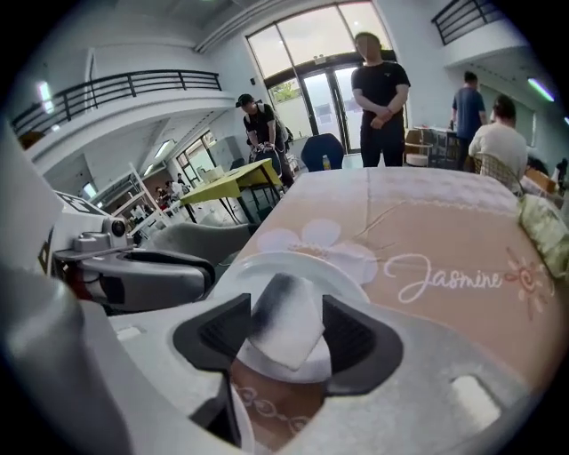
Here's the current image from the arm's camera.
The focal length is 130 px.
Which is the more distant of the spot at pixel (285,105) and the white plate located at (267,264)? The spot at pixel (285,105)
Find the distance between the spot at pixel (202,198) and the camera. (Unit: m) Roughly 1.245 m
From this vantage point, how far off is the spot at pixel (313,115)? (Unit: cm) Roughly 307.6 cm
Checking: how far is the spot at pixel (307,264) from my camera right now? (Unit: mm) Roughly 151 mm
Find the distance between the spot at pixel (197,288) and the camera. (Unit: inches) Roughly 3.2 in
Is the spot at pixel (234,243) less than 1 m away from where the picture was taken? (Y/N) Y
